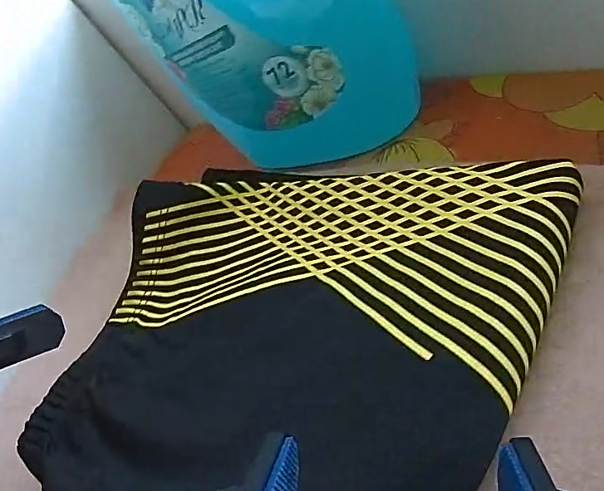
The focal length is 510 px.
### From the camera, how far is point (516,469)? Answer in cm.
~9.1 cm

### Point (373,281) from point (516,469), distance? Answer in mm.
~104 mm

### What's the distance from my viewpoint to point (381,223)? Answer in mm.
~208 mm

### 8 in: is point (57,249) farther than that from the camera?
yes

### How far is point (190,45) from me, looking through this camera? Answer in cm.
~25.5 cm

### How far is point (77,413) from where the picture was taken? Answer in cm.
~23.7 cm

